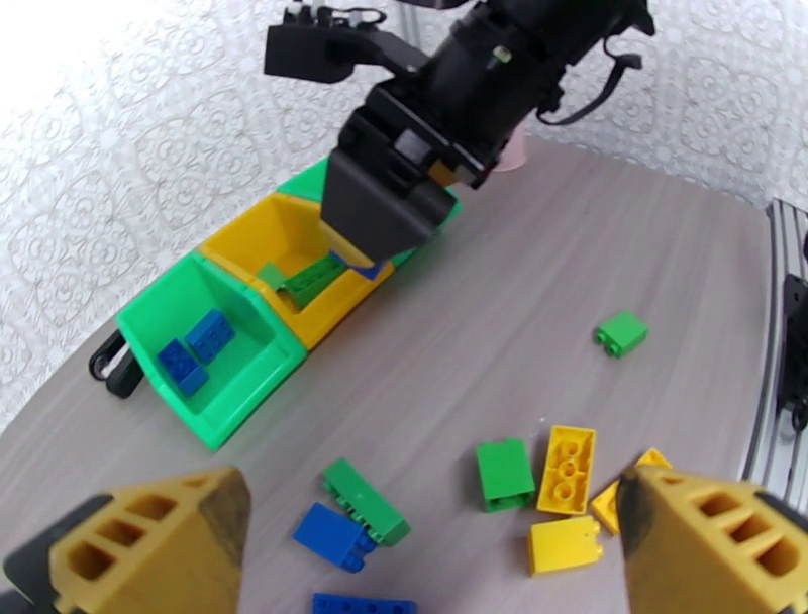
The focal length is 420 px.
If y increases upward from the bottom of the image, is the y of the lone green brick near 622,331 minus the y of the short green brick near 502,472 positive or negative?
A. positive
B. negative
Answer:
A
If you packed items into a bag while scanning the picture left to right, would the yellow brick near 569,467 go in after the blue brick near 333,535?
A. no
B. yes
Answer:
B
Suppose someone rolled the lone green brick near 622,331 directly at the long green brick near 367,500. Would it head toward the left or right of the photo?
A. right
B. left
Answer:
B
If this photo were flipped left to right, would the long green brick near 367,500 appear to the left or right of the lone green brick near 622,331?
A. right
B. left
Answer:
A
If the gripper were directly over the short green brick near 502,472 but should be over the blue brick near 333,535, which way should it shift to correct the error, left or right?
A. right
B. left
Answer:
B
Should a person facing the camera turn left to look at the yellow brick near 569,467?
A. yes
B. no
Answer:
A
